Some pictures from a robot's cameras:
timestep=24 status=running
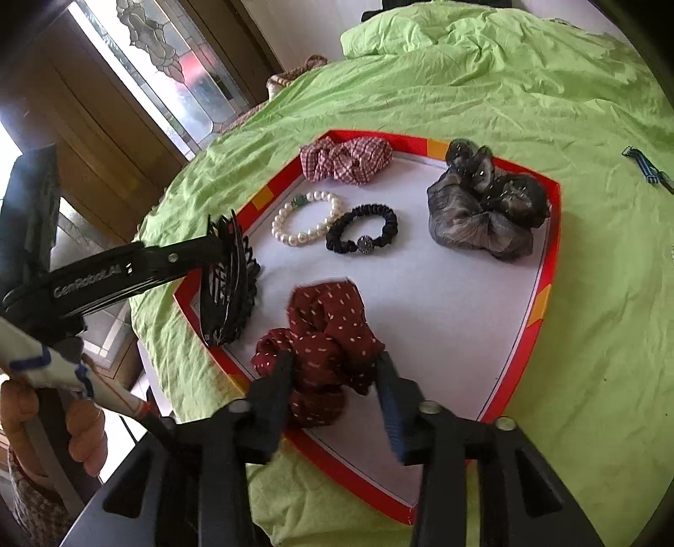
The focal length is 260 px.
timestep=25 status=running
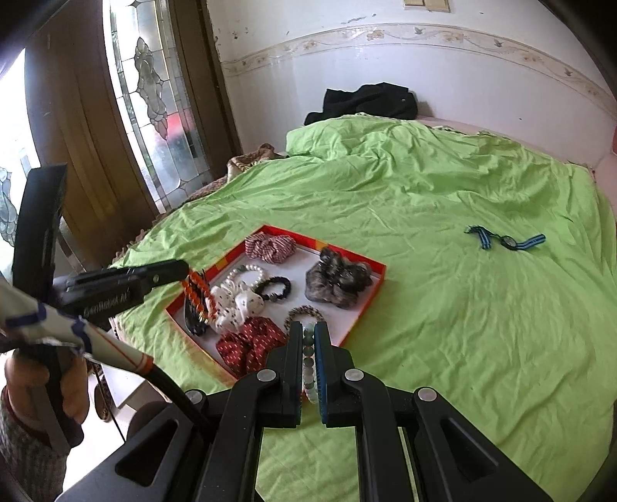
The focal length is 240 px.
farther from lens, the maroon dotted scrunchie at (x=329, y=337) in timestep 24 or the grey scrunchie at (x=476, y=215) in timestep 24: The grey scrunchie
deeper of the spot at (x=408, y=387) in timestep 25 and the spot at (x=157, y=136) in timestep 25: The spot at (x=157, y=136) in timestep 25
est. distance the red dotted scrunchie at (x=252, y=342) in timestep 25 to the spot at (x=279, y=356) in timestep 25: 201 millimetres
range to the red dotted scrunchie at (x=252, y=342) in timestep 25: 279 millimetres
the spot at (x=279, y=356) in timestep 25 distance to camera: 94 millimetres
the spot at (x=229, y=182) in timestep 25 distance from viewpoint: 708 millimetres
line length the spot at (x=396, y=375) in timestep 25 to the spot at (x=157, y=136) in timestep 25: 1235 millimetres
